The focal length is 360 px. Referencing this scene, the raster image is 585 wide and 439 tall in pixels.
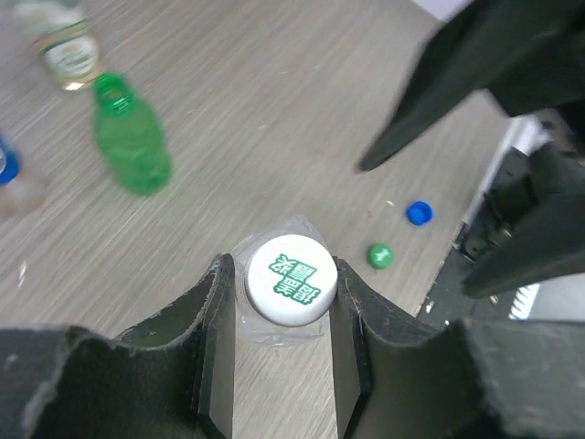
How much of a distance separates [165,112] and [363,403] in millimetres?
439

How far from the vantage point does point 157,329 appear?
0.075m

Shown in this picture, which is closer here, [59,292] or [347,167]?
[59,292]

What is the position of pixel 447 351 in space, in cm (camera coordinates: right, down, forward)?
(1.8, 1.6, 4.3)

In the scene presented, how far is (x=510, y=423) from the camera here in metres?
0.033

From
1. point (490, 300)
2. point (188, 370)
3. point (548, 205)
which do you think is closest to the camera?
point (188, 370)

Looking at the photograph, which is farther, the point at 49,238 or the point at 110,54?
the point at 110,54

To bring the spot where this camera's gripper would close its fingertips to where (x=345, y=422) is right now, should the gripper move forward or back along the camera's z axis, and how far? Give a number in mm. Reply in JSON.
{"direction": "back", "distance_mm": 50}

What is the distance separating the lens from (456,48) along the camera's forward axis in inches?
5.81

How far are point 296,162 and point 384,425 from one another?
405mm

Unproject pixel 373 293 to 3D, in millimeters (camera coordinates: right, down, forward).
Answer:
(23, 20, 103)

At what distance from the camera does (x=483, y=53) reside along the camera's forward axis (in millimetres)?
126

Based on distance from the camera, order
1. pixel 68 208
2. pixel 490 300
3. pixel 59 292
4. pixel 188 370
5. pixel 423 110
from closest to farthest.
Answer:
pixel 188 370, pixel 423 110, pixel 59 292, pixel 68 208, pixel 490 300

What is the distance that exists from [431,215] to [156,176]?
0.334 meters

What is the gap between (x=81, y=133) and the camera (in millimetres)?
413

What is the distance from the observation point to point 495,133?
1.793 feet

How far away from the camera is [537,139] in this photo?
55.9 cm

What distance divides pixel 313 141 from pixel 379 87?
146mm

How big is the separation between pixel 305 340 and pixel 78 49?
0.393 metres

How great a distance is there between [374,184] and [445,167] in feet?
0.382

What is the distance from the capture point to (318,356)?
0.388m

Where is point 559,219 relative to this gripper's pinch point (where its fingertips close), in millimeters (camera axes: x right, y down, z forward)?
(131, -19, 20)

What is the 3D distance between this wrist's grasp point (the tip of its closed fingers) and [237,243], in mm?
268

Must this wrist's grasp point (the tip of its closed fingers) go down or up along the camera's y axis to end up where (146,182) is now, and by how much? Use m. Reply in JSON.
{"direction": "up", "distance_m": 0.059}

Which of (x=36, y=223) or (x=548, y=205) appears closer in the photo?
(x=548, y=205)

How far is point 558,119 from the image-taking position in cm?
17.3

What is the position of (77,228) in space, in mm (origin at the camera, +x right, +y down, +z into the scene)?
(-230, 7, 379)
